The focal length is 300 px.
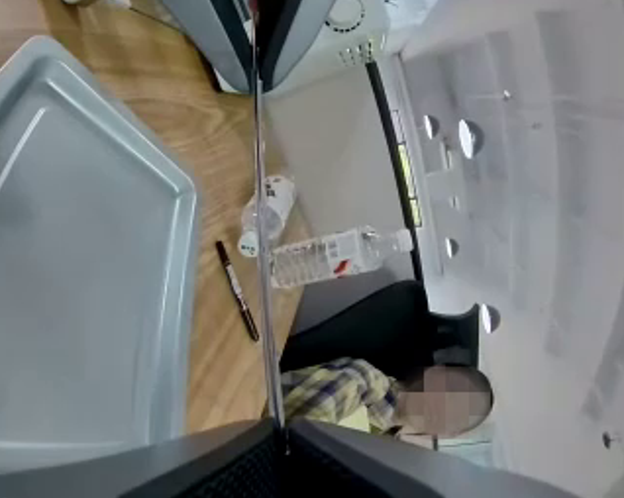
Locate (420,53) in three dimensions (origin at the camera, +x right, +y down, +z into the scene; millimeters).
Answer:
(1979, -3527, 4790)

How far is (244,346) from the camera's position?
35.8 centimetres

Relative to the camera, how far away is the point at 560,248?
12.457 ft

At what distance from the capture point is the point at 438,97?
16.693ft

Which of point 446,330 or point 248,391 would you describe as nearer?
point 248,391

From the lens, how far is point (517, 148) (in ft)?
13.858

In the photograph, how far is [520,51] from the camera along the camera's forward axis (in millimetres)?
3283

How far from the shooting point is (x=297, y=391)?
59.1 centimetres

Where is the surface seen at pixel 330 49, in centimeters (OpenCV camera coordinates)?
(2.8, -27.4, 37.3)

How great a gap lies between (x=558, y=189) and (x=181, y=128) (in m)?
4.876

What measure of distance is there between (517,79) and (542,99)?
0.584m

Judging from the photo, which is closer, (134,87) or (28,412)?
(28,412)

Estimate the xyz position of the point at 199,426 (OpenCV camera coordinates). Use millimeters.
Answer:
(-107, 170, 243)

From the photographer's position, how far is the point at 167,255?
0.876 feet

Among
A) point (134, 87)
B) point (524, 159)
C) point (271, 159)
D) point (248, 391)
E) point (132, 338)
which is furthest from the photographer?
point (524, 159)

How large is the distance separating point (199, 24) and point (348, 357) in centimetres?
75.3

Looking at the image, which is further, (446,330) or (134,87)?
(446,330)

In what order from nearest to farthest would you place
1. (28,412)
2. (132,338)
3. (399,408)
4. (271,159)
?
(28,412)
(132,338)
(271,159)
(399,408)

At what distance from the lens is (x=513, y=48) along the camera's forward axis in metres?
3.398

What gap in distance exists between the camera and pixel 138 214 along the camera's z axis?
24.1 centimetres

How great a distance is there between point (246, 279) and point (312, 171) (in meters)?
0.386

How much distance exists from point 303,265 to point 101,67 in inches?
13.80

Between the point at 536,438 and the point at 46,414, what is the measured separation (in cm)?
579.2
